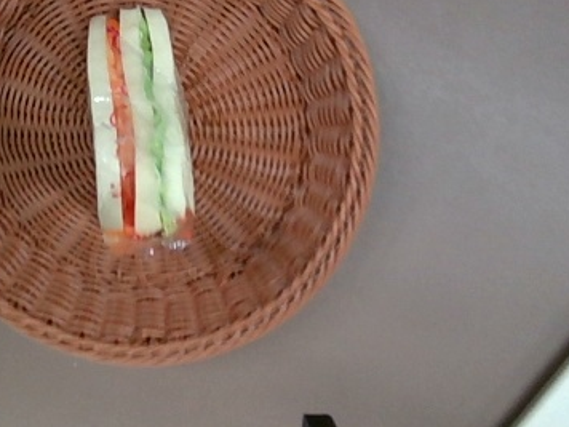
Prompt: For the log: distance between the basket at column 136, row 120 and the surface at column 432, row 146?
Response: I'd say 21.2 centimetres.

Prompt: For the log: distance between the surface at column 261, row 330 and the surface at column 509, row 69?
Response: I'd say 23.9 centimetres.

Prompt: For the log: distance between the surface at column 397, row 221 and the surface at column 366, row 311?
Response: I'd say 7.1 centimetres.

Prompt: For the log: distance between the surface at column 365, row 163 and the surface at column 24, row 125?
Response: I'd say 22.2 centimetres.

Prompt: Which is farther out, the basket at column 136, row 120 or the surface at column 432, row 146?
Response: Looks like the surface at column 432, row 146.

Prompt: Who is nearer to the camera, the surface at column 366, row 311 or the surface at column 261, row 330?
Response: Pretty sure it's the surface at column 261, row 330.

